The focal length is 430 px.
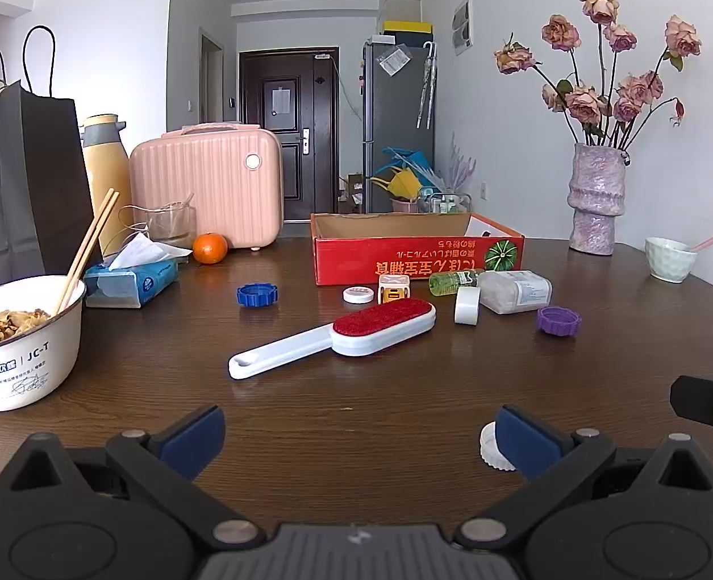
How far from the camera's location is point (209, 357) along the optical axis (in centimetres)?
41.7

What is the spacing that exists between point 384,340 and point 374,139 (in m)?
3.07

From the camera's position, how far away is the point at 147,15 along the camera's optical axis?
233.2 centimetres

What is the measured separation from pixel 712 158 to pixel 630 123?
206 millimetres

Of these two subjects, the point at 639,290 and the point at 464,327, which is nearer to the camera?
the point at 464,327

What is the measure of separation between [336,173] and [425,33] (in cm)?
223.2

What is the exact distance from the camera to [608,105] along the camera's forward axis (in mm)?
699

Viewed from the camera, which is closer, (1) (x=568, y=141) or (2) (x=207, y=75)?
(1) (x=568, y=141)

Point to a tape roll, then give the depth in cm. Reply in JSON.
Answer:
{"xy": [466, 303], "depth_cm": 47.2}

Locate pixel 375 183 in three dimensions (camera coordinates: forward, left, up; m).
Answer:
(3.234, -0.144, 0.827)

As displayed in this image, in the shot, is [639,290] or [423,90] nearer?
[639,290]

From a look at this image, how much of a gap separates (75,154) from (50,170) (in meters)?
0.12

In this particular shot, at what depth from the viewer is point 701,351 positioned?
1.325 feet

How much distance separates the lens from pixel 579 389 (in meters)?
0.35

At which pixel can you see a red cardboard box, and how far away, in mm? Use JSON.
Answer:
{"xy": [414, 260], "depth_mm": 624}

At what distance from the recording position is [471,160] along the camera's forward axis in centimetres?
236.3

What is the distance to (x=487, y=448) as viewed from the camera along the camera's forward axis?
26.8 centimetres

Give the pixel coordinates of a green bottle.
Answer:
(451, 279)

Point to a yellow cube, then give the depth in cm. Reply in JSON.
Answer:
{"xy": [392, 288], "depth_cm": 53.4}

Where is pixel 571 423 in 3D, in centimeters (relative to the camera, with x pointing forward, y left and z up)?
(30.6, -17.7, -10.9)

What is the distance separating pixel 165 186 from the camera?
2.461 ft

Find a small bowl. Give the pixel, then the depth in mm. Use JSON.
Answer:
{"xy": [671, 259], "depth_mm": 641}

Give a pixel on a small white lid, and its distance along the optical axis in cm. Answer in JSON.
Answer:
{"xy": [357, 294], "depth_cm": 56.6}
